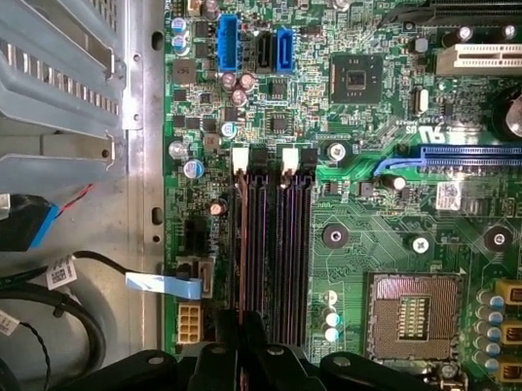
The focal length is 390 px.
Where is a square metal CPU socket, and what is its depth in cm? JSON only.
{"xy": [411, 316], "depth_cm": 18.3}
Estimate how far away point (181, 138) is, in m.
0.18
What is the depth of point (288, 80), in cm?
17.6
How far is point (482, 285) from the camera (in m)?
0.18
